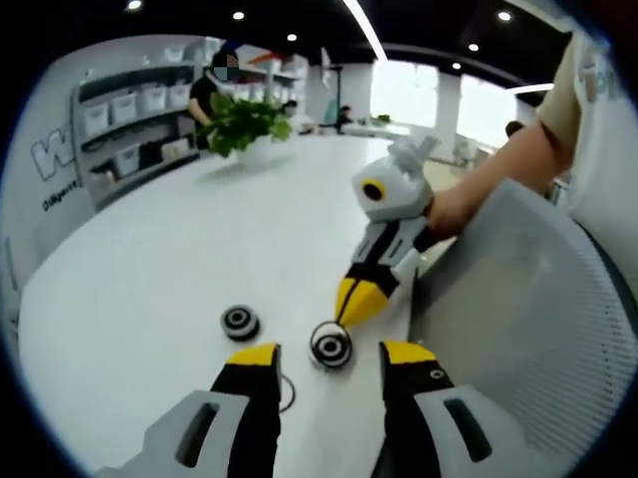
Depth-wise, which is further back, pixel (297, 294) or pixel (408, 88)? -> Pixel (408, 88)
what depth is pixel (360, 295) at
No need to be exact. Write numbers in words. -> Eighteen centimetres
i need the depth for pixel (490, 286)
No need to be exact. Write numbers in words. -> Sixteen centimetres
